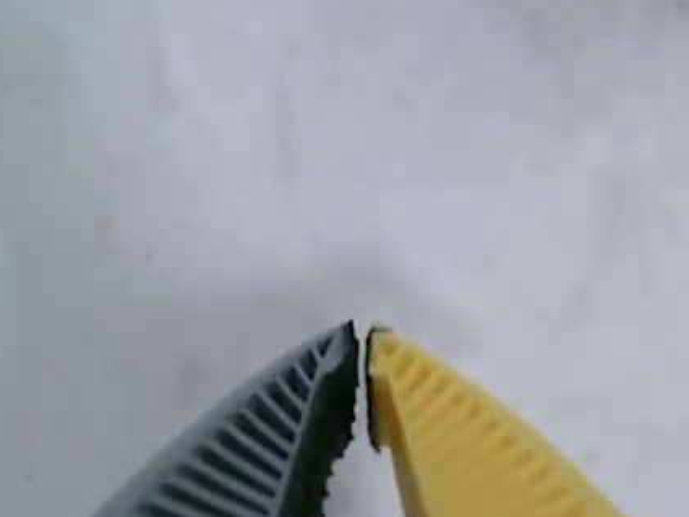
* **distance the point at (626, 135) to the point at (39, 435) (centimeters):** 13.6
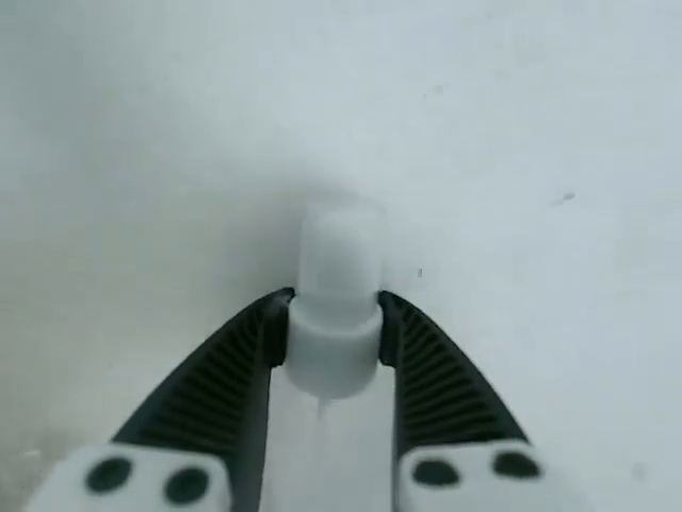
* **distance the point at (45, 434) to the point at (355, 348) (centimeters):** 12.4
